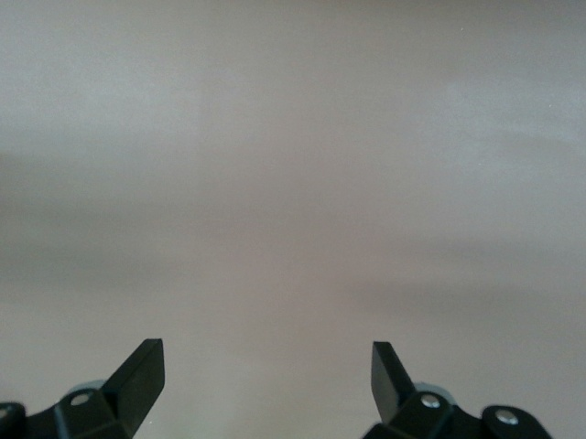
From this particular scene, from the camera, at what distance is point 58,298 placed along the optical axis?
1.888ft

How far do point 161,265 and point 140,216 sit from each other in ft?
0.28

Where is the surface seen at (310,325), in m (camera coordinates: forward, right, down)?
(0.575, 0.025, 0.169)

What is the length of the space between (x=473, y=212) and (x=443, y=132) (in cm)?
13.2

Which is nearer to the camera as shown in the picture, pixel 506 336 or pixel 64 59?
pixel 64 59

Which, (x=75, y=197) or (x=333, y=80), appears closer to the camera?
(x=333, y=80)

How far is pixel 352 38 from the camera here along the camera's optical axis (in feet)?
1.65

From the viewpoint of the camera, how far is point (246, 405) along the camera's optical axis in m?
0.60

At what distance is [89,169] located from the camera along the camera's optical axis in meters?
0.54

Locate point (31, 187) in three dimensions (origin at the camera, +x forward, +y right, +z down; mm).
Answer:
(547, -411, -52)

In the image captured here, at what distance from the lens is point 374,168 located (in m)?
0.53

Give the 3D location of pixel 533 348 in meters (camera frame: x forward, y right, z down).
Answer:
(0.574, 0.389, 0.210)

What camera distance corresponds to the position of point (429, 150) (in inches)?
20.70

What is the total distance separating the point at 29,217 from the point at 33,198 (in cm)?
3.0

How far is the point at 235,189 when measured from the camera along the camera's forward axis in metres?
0.54

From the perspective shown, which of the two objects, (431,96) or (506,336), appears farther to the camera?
(506,336)

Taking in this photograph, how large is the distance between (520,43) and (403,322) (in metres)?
0.45

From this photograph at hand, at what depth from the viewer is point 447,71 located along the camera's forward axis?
0.51 meters

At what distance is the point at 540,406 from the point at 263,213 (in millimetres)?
565

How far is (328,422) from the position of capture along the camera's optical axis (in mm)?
604

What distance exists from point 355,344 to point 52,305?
50.2 centimetres
